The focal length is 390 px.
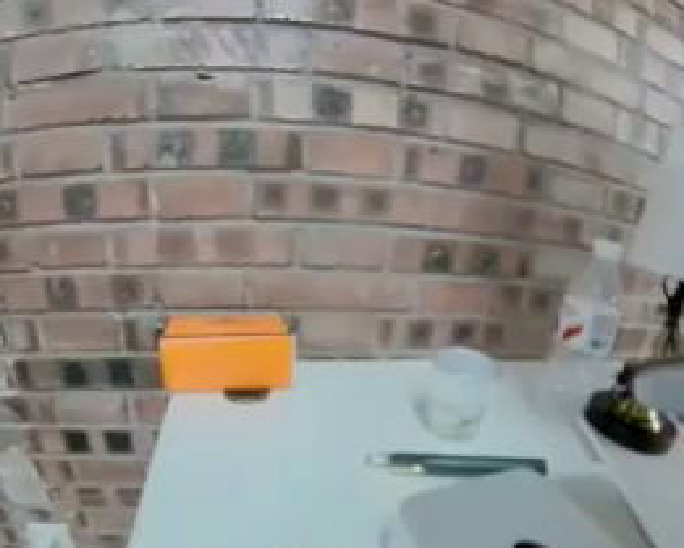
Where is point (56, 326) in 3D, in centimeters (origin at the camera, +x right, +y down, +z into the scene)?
(-39.4, 5.6, 46.1)

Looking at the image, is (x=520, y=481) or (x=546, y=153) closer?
(x=520, y=481)

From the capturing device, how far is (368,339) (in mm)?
579

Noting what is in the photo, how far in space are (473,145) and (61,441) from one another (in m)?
0.761

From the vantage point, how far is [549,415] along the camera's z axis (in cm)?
47.6

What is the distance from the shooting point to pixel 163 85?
17.50 inches

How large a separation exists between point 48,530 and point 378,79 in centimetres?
90.7

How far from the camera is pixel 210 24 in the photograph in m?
0.443

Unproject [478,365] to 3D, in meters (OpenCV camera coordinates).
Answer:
(0.149, 0.095, 0.416)

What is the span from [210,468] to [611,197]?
2.381ft

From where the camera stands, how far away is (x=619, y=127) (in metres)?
0.606

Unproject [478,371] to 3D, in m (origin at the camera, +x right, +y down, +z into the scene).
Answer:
(0.149, 0.100, 0.413)

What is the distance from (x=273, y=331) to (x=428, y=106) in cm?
35.5

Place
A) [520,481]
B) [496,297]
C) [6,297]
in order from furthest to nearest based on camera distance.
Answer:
1. [496,297]
2. [6,297]
3. [520,481]

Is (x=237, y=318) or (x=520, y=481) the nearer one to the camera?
(x=520, y=481)

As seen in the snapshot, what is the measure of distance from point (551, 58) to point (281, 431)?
0.635 m

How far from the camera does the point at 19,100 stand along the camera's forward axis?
0.398 metres

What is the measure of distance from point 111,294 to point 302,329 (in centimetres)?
26.9

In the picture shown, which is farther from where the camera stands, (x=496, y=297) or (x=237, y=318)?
(x=496, y=297)

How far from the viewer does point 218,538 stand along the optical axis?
0.234 metres

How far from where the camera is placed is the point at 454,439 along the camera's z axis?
0.384 meters

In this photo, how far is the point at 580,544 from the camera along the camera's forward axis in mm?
191

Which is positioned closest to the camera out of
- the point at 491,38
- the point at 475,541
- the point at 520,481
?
the point at 475,541
